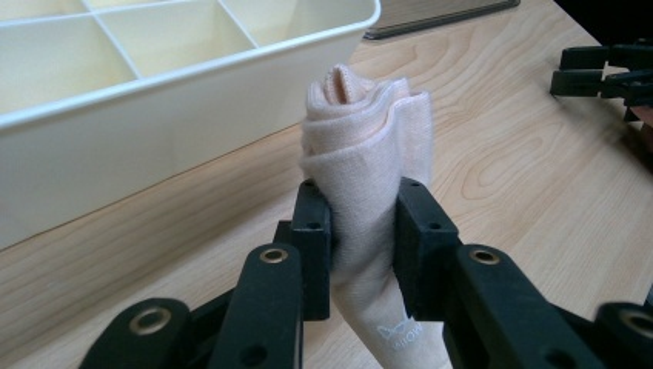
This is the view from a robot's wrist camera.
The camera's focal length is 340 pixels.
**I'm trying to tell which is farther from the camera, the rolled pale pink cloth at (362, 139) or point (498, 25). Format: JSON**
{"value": "point (498, 25)"}

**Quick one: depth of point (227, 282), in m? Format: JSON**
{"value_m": 0.156}

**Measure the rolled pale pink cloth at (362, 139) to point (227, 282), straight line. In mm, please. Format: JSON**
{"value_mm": 105}

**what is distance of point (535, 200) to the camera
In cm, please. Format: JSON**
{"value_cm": 25.5}

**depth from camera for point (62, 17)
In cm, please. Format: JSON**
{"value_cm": 13.2}

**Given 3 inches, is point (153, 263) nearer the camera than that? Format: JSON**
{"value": false}

